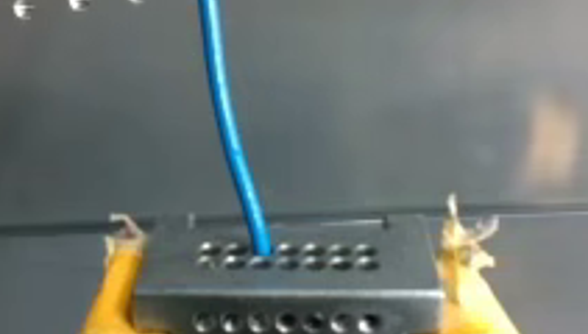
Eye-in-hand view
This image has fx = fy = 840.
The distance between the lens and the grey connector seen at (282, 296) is 4.5 inches.
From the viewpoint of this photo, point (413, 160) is 9.7 inches away.
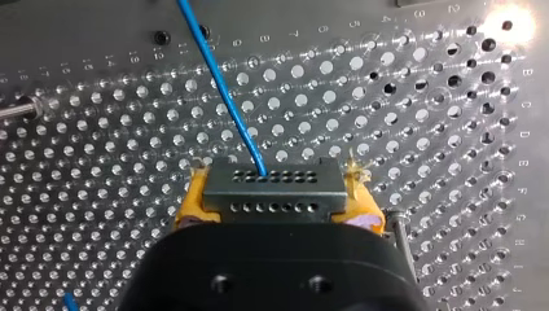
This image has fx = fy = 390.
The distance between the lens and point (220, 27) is 10.9 inches.
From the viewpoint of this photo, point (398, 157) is 11.6 inches away.
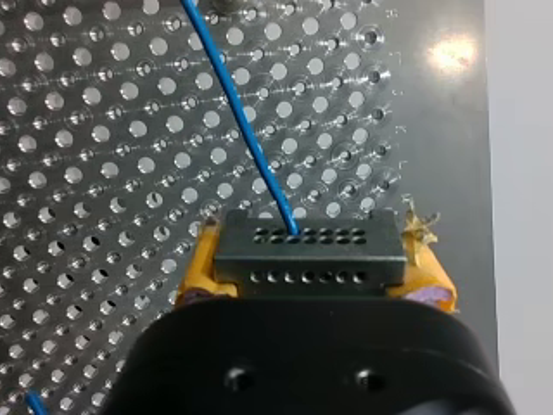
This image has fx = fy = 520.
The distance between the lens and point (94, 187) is 11.9 inches.
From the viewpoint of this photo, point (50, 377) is 13.0 inches away.
